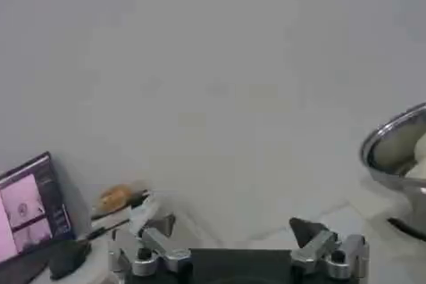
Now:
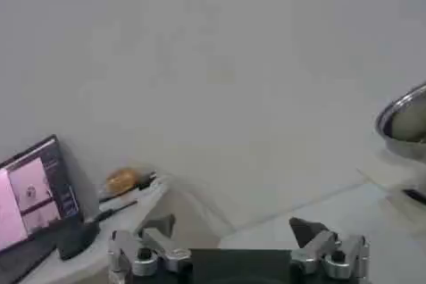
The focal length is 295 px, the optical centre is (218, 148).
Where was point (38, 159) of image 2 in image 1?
[31, 176]
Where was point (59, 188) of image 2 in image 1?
[51, 205]
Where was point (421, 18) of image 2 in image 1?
[404, 48]
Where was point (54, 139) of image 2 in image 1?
[48, 156]
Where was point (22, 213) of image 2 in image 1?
[13, 229]
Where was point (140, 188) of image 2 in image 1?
[133, 206]
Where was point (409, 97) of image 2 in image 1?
[390, 126]
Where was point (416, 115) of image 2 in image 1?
[398, 143]
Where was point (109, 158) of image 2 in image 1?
[102, 175]
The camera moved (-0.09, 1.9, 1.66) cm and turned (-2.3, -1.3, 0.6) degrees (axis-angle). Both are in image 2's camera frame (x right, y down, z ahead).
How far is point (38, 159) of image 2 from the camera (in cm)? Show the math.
In image 1: (31, 176)
Lens distortion: small
With the camera's turn undone = (31, 176) rotated by (2.3, 1.3, -0.6) degrees = (41, 166)
Parallax in y = 166 - 159 = 7 px, too small to triangulate
Depth by eye ≈ 81.5 cm
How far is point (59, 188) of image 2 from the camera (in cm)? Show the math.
In image 1: (51, 205)
Lens distortion: small
With the camera's turn undone = (51, 205) rotated by (2.3, 1.3, -0.6) degrees = (61, 194)
Parallax in y = 194 - 188 = 6 px, too small to triangulate
Depth by eye ≈ 80.0 cm
